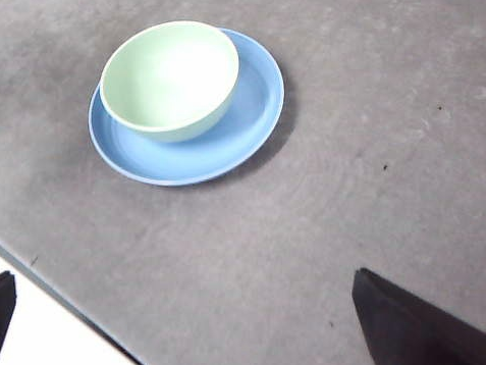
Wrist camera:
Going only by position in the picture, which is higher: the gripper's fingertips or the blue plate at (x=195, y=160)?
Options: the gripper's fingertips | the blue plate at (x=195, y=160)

the blue plate at (x=195, y=160)

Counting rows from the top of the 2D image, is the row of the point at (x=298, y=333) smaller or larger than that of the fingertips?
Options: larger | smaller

larger

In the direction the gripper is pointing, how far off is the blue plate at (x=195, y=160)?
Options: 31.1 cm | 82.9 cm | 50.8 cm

31.1 cm

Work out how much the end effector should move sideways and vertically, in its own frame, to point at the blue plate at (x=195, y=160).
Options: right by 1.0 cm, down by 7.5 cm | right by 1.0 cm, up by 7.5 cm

right by 1.0 cm, down by 7.5 cm

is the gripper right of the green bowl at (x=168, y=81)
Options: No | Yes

Yes

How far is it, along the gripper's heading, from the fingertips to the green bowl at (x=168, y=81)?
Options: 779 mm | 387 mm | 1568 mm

387 mm

